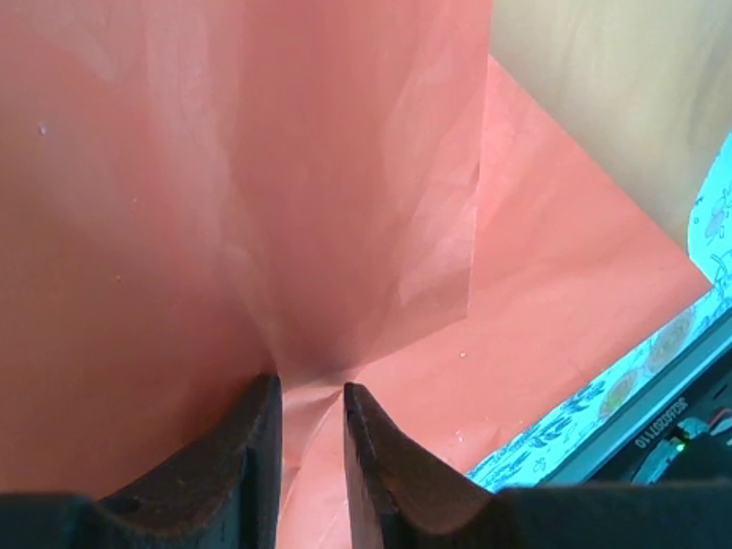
When the surface at (617, 440) and the surface at (586, 349) are compared by camera distance, the farther is the surface at (617, 440).
Comparing the surface at (309, 231) with the surface at (358, 352), the nearer to the camera is the surface at (309, 231).
The range from the camera to the surface at (280, 532) is 0.177 metres.
Comparing the surface at (433, 109) and the surface at (639, 175), the more distant object is the surface at (639, 175).
The distance separating the surface at (586, 349) and the surface at (433, 109) is roughly 0.126 metres.
